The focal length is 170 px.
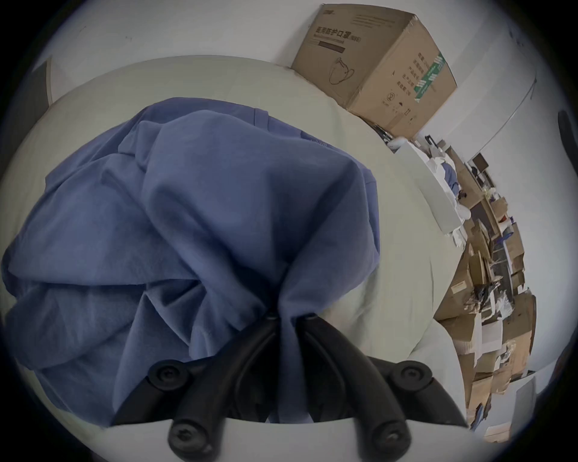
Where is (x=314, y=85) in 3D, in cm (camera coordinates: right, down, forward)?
(10.4, -61.6, 54.4)

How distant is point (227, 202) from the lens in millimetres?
93

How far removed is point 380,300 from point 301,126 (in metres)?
0.280

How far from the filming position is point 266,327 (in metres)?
0.077

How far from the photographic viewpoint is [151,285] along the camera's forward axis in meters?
0.087

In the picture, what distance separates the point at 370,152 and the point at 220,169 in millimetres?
345

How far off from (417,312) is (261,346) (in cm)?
21.6

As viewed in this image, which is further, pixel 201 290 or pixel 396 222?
pixel 396 222

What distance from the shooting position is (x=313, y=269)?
95 mm

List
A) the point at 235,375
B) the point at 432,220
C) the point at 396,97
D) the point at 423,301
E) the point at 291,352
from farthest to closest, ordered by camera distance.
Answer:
the point at 396,97 > the point at 432,220 > the point at 423,301 > the point at 291,352 > the point at 235,375

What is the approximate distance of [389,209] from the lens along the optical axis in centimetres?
23.8

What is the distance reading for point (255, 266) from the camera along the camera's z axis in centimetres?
10.2

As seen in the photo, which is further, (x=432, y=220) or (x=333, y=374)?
(x=432, y=220)

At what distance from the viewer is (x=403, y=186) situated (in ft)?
1.041

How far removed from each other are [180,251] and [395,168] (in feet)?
1.467

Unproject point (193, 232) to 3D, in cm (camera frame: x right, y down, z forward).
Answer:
(-5.8, 0.1, 9.3)

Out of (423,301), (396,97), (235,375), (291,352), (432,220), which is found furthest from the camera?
(396,97)

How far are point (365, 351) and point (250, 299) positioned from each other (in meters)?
0.119

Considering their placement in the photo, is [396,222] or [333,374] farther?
[396,222]

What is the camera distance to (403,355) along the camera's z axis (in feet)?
0.440

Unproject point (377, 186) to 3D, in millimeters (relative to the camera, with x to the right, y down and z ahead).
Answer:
(148, -77, 257)

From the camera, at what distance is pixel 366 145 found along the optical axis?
33.9 cm

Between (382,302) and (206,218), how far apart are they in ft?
0.582
